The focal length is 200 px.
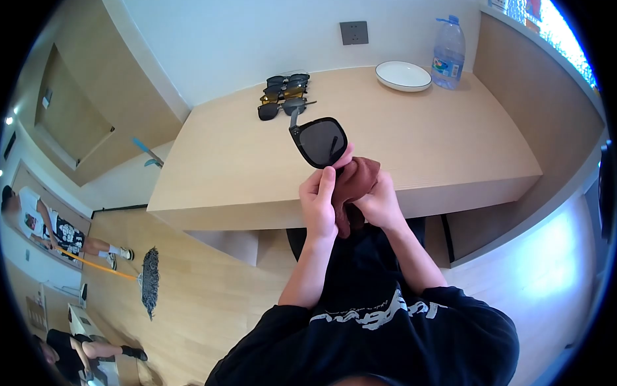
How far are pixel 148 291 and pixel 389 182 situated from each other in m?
1.734

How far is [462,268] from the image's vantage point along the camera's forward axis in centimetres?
78.1

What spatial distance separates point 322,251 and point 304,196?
92 millimetres

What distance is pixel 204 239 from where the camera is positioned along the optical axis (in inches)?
31.67

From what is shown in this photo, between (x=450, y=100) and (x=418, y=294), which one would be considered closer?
(x=418, y=294)

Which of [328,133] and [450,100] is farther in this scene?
[450,100]

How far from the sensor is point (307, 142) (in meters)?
0.312

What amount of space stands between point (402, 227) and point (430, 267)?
0.117 metres

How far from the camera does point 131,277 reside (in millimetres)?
1089

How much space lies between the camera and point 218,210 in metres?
1.452

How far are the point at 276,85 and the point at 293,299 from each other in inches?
23.19

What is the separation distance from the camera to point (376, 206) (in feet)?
0.892

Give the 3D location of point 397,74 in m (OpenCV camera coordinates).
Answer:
(0.256, -0.339, 0.469)

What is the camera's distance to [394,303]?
10.03 inches

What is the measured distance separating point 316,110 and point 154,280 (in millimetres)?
1629

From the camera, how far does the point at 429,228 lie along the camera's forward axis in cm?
110.0

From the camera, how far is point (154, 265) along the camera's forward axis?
3.868 feet

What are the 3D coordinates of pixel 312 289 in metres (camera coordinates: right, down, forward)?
(0.008, 0.173, 0.337)

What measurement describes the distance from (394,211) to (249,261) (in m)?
0.979

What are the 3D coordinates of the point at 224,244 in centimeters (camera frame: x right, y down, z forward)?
(-38.7, 23.8, 85.9)
